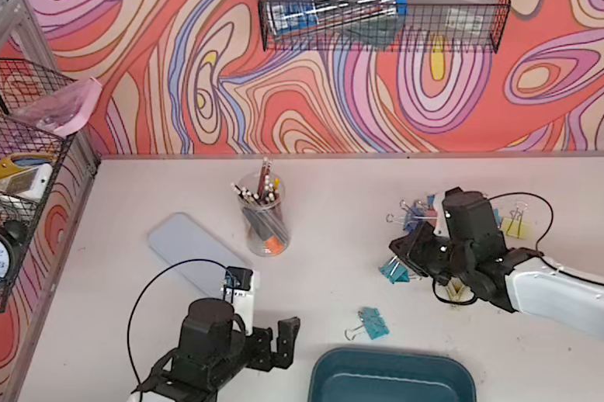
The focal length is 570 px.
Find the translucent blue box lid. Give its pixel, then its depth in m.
(185, 245), 1.063 m
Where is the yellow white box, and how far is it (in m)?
(29, 175), 0.760 m
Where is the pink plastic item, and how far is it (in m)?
(65, 112), 0.786 m
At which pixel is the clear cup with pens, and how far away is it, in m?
(264, 214), 0.982 m
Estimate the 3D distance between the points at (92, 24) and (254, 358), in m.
0.67
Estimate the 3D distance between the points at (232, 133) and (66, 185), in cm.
35.7
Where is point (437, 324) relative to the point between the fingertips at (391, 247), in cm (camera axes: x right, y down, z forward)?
8.2, 13.6, 2.9
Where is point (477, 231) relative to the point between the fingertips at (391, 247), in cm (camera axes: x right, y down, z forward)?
9.4, -3.4, -20.2
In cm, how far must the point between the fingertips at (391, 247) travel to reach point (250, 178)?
27.1
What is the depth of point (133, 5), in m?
1.00
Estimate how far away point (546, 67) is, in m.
1.11
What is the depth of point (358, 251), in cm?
107.3
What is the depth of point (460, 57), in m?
1.10
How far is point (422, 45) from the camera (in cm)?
107.8
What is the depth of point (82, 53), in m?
1.07
